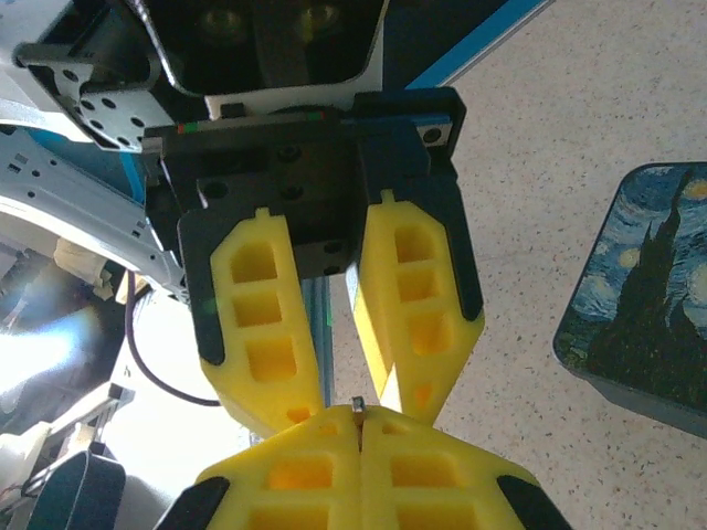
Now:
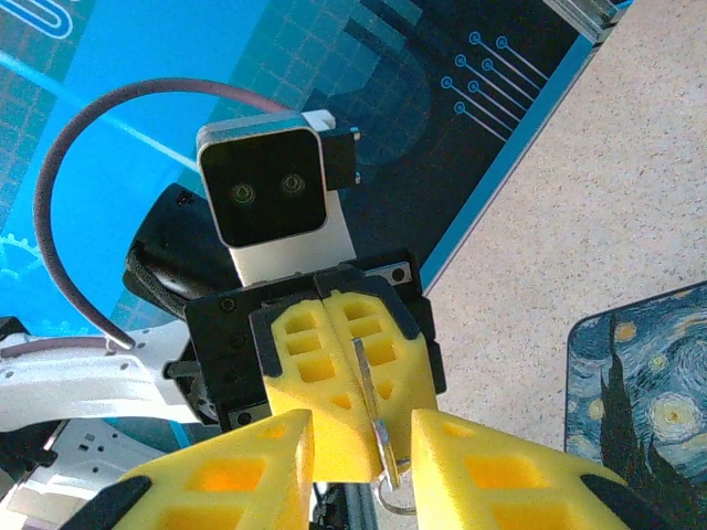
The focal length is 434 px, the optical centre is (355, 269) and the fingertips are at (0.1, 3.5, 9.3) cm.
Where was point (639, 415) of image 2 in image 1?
[678, 274]
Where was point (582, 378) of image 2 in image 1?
[625, 224]
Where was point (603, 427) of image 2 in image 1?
[631, 276]
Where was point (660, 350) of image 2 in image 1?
out of view
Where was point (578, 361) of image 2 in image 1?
[626, 206]
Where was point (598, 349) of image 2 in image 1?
[656, 200]
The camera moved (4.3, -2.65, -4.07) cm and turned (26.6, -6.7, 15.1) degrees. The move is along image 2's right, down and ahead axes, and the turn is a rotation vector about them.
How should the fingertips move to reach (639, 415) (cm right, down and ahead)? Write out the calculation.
In image 1: (678, 274)
Lens distortion: small
With the camera's turn undone = (678, 274) rotated by (-26.6, 6.7, -15.1) degrees = (811, 387)
Parallax in x = 811 − 639 = 172 px
Pixels from centre = 811 − 355 = 456 px
Depth = (focal length × move right − pixels from centre × move ahead) / parallax = (434 × 4.3 − 456 × (-4.07)) / 172 = (1866.2 − (-1855.92)) / 172 = 3722.12 / 172 = 21.6 cm
Right of the camera ≈ 14.3 cm
Down from the camera ≈ 7.4 cm
From the fingertips = (right, down, depth) − fingertips = (14.3, 7.4, 21.6) − (0.1, 3.5, 9.3) = (14.2, 3.9, 12.3) cm
Between the fingers? no
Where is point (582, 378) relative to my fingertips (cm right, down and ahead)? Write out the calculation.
In image 1: (625, 224)
Lens distortion: small
With the camera's turn undone = (625, 224) rotated by (-26.6, 6.7, -15.1) degrees = (713, 348)
Parallax in x = 713 − 582 = 131 px
Pixels from centre = 713 − 355 = 358 px
Depth = (focal length × move right − pixels from centre × move ahead) / parallax = (434 × 4.3 − 358 × (-4.07)) / 131 = (1866.2 − (-1457.06)) / 131 = 3323.26 / 131 = 25.4 cm
Right of the camera ≈ 13.5 cm
Down from the camera ≈ 6.4 cm
From the fingertips = (right, down, depth) − fingertips = (13.5, 6.4, 25.4) − (0.1, 3.5, 9.3) = (13.4, 2.9, 16.1) cm
Between the fingers? no
